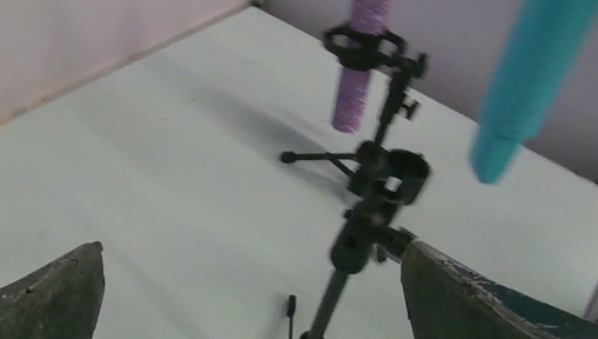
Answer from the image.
Depth of pixel <154, 161> minus depth of pixel <519, 99>? In inches, please.
About 15in.

Pixel <401, 307> is how far from the camera? In inches, please.
About 22in.

How far away does pixel <309, 47> sit from the point where this was shot? In inches, please.
About 35in.

In terms of depth, which comes first from the camera: pixel <548, 0> or pixel <521, 254>?
Pixel <548, 0>.

Could you work out the distance between pixel <390, 41> and pixel <401, 307>? In inches, please.
About 12in.

At what distance from the camera does pixel <390, 41> appear? In inches, please.
About 23in.

